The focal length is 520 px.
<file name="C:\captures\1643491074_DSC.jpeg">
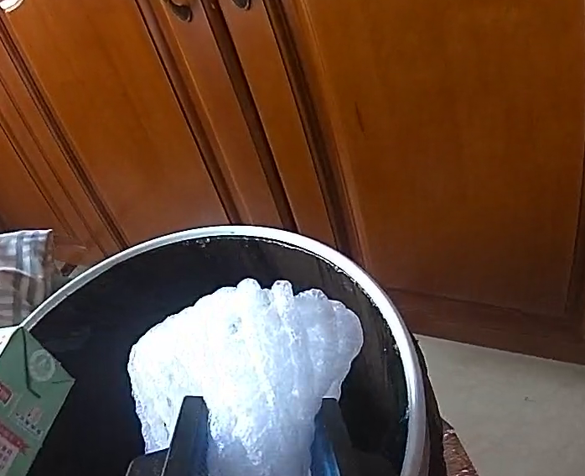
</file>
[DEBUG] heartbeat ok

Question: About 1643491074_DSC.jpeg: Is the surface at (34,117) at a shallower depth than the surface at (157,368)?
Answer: No.

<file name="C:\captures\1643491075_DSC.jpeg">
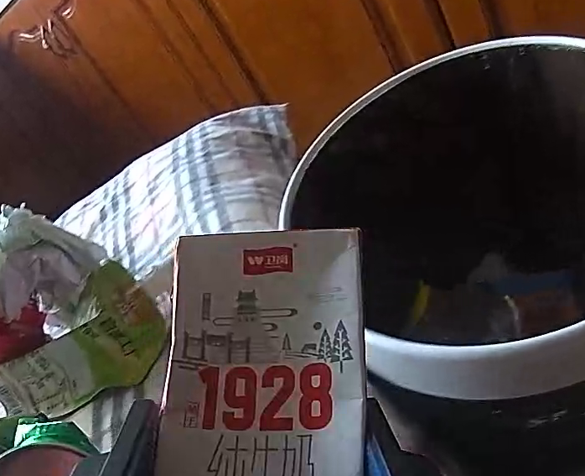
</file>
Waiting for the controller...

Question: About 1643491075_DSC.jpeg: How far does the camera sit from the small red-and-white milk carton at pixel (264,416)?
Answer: 10.2 centimetres.

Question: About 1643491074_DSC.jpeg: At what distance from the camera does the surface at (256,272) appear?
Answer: 24.0 centimetres.

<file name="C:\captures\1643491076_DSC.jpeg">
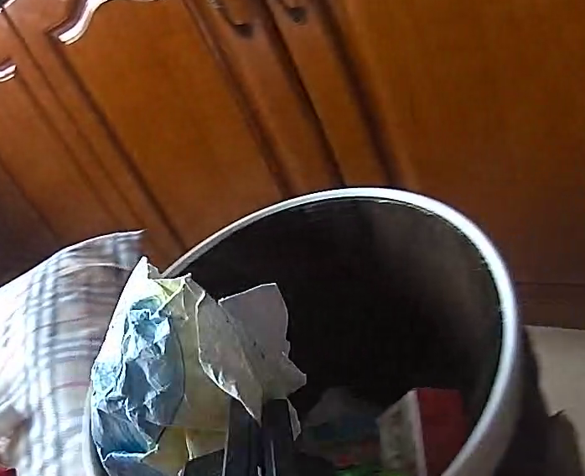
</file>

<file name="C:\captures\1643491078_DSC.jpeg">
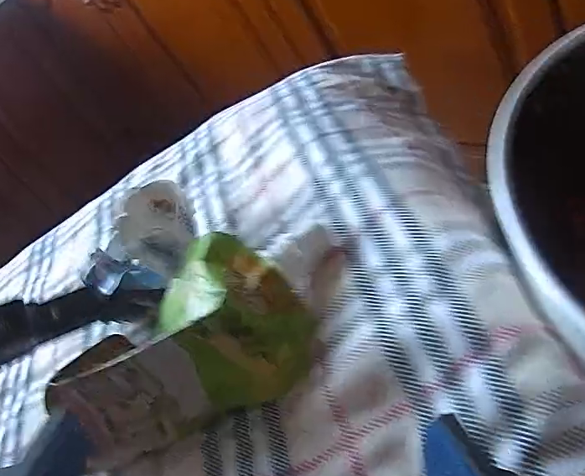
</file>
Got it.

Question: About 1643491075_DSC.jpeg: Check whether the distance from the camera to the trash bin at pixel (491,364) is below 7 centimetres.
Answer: No.

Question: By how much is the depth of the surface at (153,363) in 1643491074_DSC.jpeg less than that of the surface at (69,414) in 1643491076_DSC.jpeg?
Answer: 10.3 centimetres.

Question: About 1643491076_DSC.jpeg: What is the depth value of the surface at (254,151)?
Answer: 69.4 centimetres.

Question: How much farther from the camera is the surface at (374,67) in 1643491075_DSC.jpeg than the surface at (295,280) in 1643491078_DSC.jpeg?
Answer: 49.2 centimetres.

